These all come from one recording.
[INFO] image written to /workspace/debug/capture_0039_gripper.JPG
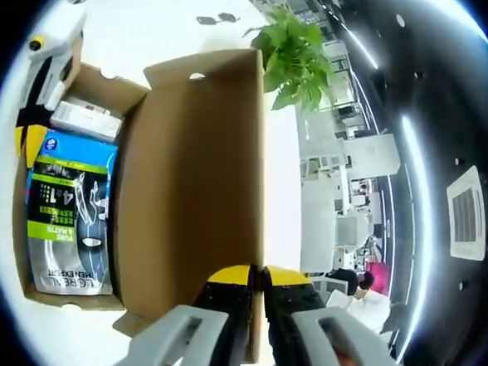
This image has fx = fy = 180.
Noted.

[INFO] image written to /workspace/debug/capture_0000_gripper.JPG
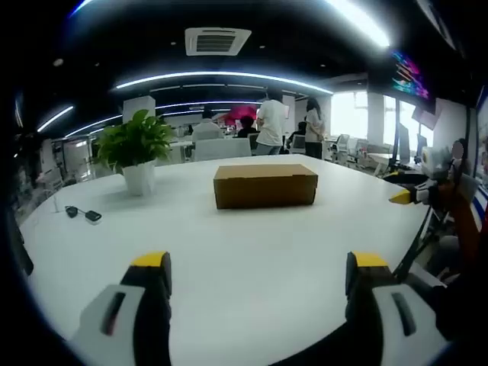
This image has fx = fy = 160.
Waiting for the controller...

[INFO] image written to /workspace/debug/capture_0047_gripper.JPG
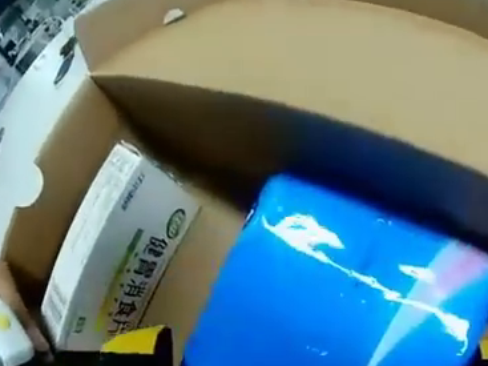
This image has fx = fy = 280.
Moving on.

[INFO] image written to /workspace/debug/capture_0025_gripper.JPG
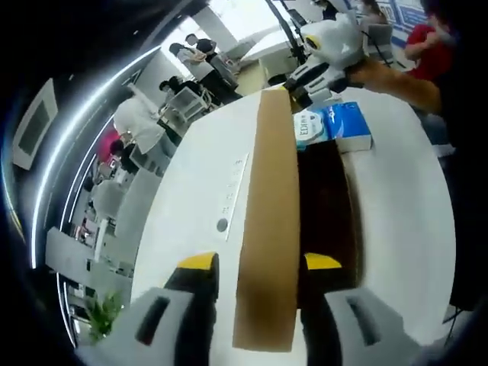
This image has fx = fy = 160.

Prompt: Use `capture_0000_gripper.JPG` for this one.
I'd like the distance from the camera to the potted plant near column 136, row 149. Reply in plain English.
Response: 452 mm, roughly.

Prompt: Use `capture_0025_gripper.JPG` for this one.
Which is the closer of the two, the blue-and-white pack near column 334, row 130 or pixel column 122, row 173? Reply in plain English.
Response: That's the blue-and-white pack near column 334, row 130.

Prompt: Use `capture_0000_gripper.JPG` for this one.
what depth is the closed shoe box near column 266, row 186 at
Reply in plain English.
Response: About 449 mm from the camera.

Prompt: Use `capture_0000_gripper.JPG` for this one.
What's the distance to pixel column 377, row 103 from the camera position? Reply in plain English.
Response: It's 3510 mm away.

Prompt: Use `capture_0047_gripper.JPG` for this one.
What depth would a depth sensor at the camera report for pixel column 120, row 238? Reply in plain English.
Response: Close to 134 mm.

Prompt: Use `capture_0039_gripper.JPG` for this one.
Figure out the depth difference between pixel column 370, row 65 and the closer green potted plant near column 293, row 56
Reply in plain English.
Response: by 2601 mm

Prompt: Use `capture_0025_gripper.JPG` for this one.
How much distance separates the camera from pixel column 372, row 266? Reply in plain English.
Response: Pixel column 372, row 266 sits about 213 mm away.

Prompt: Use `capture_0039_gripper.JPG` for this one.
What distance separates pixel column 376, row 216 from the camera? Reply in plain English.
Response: Depth: 3811 mm.

